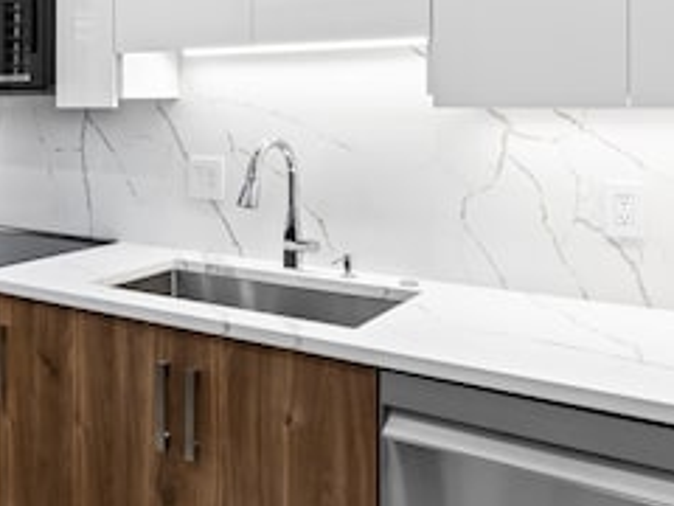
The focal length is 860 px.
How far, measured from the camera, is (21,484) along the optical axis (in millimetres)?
2138

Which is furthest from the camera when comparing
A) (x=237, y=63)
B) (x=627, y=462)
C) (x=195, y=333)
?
(x=237, y=63)

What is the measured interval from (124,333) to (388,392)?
2.05ft

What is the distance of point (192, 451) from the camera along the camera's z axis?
187 centimetres

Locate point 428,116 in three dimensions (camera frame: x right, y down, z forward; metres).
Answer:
(0.22, -0.35, 2.18)

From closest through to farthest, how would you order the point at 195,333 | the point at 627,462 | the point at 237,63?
the point at 627,462 < the point at 195,333 < the point at 237,63

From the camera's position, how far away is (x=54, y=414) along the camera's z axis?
2046mm

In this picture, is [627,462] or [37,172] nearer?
[627,462]

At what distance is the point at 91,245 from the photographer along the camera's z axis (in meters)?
2.57

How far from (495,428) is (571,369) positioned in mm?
161

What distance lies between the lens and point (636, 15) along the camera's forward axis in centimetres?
166

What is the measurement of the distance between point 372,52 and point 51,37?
3.03 feet

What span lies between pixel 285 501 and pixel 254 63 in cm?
118

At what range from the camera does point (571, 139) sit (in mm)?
2059

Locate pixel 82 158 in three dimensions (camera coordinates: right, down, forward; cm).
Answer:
(-84, -31, 271)

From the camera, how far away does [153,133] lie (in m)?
2.57

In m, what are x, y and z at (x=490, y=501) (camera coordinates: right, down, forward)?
(0.24, 0.41, 1.60)

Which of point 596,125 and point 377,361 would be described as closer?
point 377,361

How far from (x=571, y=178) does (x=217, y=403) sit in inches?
37.3

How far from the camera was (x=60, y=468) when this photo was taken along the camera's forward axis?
6.78 feet

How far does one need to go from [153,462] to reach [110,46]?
1.09 meters

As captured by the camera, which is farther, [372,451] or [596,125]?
[596,125]

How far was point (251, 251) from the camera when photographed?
96.6 inches
